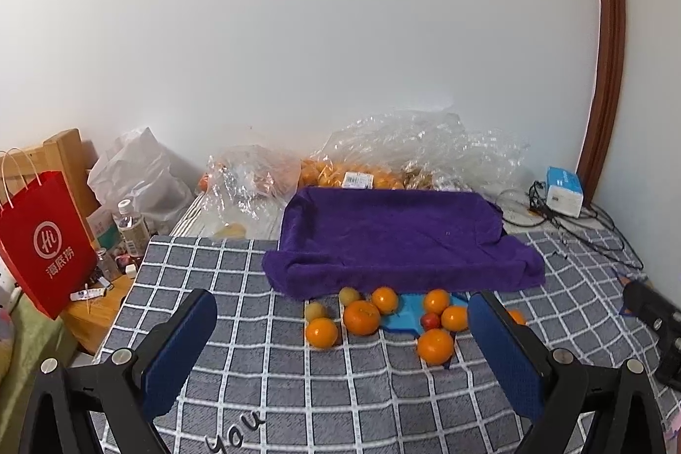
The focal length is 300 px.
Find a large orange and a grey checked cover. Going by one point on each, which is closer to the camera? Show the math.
Large orange: at (360, 317), depth ≈ 30.5 cm
Grey checked cover: at (360, 422), depth ≈ 22.1 cm
Comparison: 22.1 < 30.5
Closer: grey checked cover
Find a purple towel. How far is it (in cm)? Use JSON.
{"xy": [365, 240], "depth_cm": 45.5}
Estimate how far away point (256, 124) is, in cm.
64.0
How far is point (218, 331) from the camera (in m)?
0.30
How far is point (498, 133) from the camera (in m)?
0.63
